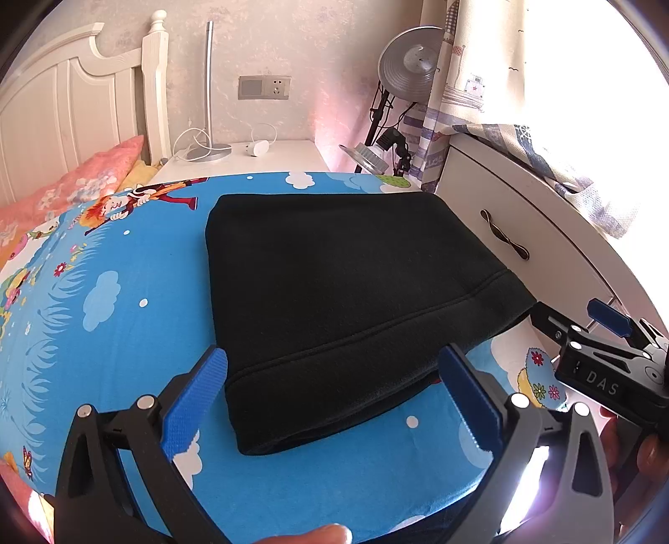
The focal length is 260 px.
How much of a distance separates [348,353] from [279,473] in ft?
0.389

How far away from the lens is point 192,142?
2.424ft

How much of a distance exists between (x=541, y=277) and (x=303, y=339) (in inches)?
13.51

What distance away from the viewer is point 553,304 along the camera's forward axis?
26.5 centimetres

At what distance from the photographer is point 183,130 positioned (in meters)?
0.705

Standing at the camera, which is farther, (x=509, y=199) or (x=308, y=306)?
(x=509, y=199)

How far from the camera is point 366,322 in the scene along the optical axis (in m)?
0.199

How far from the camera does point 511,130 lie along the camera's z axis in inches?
11.82

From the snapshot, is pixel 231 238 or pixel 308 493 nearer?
pixel 308 493

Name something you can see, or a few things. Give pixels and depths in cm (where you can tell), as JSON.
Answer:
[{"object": "blue cartoon bedsheet", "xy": [105, 301]}, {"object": "white nightstand", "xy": [296, 159], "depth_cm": 70.7}, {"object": "pink pillow", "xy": [75, 188]}, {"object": "black pants", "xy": [347, 289], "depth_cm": 22.5}, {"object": "silver fan", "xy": [410, 67], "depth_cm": 55.9}, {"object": "white headboard", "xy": [63, 126]}]

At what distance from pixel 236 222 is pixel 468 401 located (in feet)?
0.945

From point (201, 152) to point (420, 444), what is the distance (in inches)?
35.08

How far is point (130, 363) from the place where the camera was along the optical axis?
0.637 feet

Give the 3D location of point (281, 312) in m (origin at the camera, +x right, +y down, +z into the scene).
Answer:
(-0.043, 0.030, 0.207)

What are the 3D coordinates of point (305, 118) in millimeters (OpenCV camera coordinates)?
(-100, -569, 804)

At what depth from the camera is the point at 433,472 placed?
0.168 metres

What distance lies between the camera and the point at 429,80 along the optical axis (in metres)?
0.583

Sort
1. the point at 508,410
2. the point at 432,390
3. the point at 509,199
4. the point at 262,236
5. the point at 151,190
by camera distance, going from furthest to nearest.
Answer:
the point at 151,190 > the point at 509,199 > the point at 262,236 > the point at 432,390 > the point at 508,410
